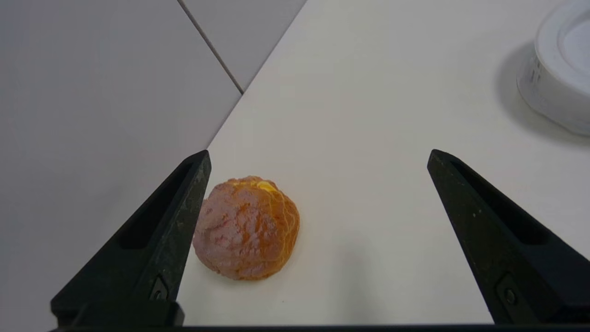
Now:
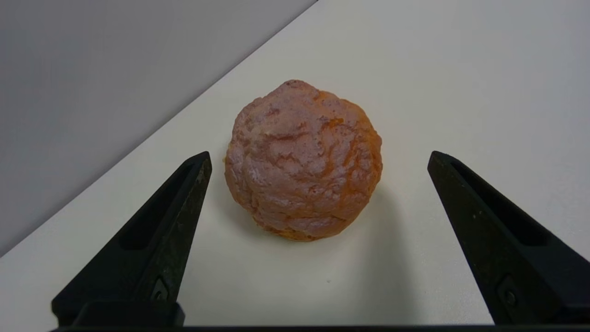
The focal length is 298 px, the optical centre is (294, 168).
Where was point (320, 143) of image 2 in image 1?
[236, 224]
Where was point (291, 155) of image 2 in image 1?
[223, 236]
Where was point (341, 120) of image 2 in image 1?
[249, 204]
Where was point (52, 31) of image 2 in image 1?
[70, 203]
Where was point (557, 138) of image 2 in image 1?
[417, 152]
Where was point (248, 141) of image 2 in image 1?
[199, 232]
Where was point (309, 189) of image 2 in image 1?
[239, 252]
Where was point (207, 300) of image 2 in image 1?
out of view
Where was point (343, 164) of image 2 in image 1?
[255, 231]
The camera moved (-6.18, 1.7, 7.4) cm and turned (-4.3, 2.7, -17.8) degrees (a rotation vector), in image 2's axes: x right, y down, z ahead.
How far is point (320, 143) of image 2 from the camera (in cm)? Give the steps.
Match in image 1: (236, 224)
Lens distortion: small
Corrected for the turn = (236, 224) rotated by (4.3, -2.7, 17.8) degrees = (211, 179)
Parallax in x = 211 - 320 = -109 px
Pixels from centre = 211 - 294 = -83 px
Depth = (focal length * move right - pixels from centre * move ahead) / parallax = (298 * (-6.18) - (-83) * 7.4) / (-109) = (-1841.64 - (-614.2)) / (-109) = -1227.44 / (-109) = 11.3 cm
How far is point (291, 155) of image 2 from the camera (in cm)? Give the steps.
Match in image 1: (223, 236)
Lens distortion: small
Corrected for the turn = (223, 236) rotated by (4.3, -2.7, 17.8) degrees = (195, 187)
Parallax in x = 195 - 291 = -96 px
Pixels from centre = 195 - 294 = -99 px
Depth = (focal length * move right - pixels from centre * move ahead) / parallax = (298 * (-6.18) - (-99) * 7.4) / (-96) = (-1841.64 - (-732.6)) / (-96) = -1109.04 / (-96) = 11.6 cm
